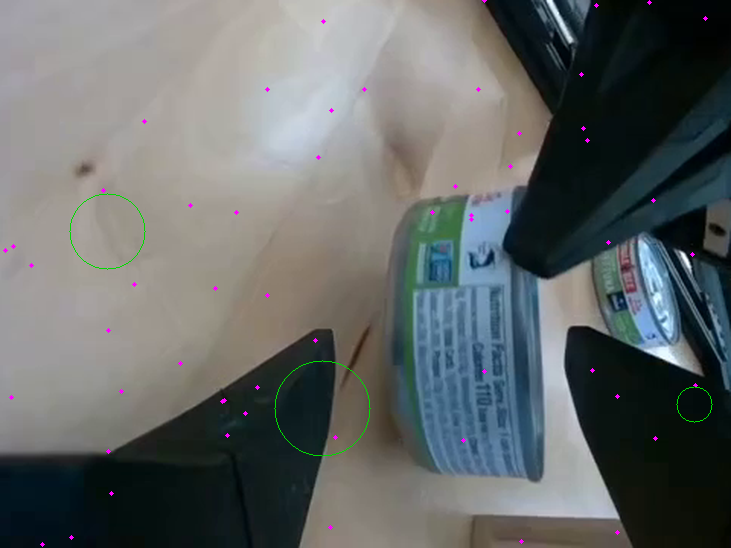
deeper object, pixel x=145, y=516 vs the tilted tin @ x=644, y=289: the tilted tin @ x=644, y=289
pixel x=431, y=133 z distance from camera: 235 mm
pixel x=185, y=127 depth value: 135 mm
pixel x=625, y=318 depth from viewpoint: 327 mm
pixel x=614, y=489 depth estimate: 85 mm
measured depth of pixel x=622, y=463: 82 mm
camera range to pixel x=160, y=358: 113 mm
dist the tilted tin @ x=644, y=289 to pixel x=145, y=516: 344 mm
